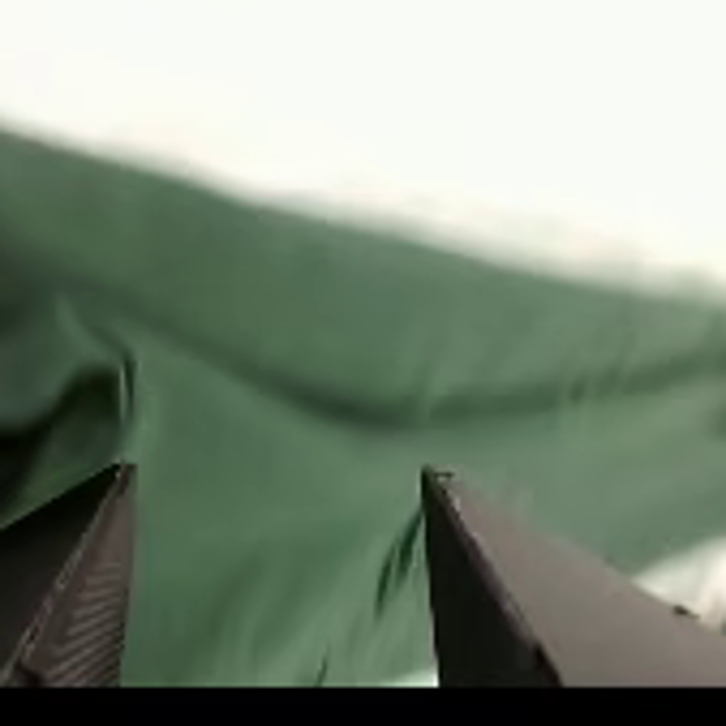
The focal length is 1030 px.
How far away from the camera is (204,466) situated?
0.852 feet

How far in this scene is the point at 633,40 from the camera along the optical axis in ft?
1.100

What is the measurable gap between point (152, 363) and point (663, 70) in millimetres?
220

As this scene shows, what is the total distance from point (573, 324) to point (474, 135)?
11.8 centimetres

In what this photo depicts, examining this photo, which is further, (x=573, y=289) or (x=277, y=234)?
(x=573, y=289)

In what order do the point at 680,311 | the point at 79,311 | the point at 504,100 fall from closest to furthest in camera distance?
1. the point at 79,311
2. the point at 504,100
3. the point at 680,311

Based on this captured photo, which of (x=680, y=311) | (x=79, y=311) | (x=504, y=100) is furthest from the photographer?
(x=680, y=311)

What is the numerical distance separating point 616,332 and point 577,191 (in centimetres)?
9.0

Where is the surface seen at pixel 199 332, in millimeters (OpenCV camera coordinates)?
(-39, -7, 243)

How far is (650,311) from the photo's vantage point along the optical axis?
1.439ft

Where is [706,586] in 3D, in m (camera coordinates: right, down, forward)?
(0.222, 0.145, 0.687)

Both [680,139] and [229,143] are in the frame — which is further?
[680,139]

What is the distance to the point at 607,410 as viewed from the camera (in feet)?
1.476

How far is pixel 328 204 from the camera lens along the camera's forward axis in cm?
26.2

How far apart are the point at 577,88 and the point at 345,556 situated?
164 mm

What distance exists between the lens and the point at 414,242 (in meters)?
0.293

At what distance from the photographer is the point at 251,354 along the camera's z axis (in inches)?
10.26

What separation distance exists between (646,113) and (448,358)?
0.113m

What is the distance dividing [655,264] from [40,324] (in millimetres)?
286

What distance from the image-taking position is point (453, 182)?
0.298 metres

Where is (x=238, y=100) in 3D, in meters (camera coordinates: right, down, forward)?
(-0.027, -0.058, 0.225)

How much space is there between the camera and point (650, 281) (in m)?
0.426

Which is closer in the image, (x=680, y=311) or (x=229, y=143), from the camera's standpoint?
(x=229, y=143)
